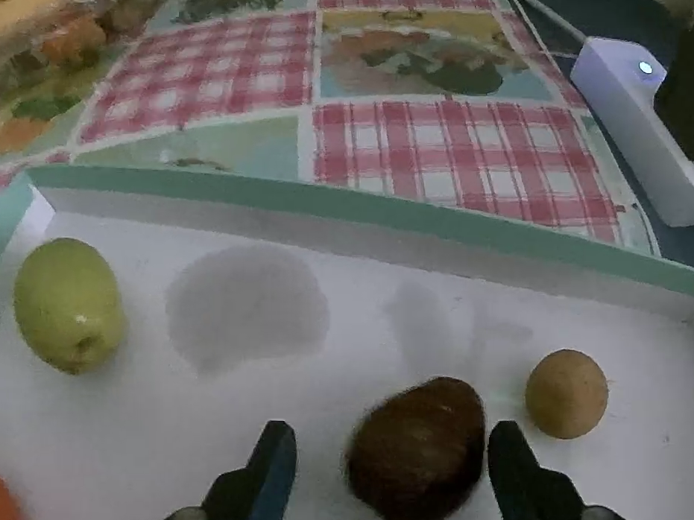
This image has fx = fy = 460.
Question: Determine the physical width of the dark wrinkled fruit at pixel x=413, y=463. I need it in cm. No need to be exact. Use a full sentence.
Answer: A gripper closing on the dark wrinkled fruit at pixel x=413, y=463 needs an opening of about 3 centimeters.

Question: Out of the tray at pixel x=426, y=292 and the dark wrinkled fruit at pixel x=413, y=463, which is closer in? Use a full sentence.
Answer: When the tray at pixel x=426, y=292 and the dark wrinkled fruit at pixel x=413, y=463 are compared by distance to the camera, the closer is the dark wrinkled fruit.

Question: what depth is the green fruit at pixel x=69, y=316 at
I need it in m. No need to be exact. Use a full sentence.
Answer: The green fruit at pixel x=69, y=316 is at a depth of 0.11 meters.

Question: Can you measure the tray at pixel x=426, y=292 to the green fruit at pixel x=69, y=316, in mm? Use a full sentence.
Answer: The estimated distance from the green fruit at pixel x=69, y=316 to the tray at pixel x=426, y=292 is 116 millimeters.

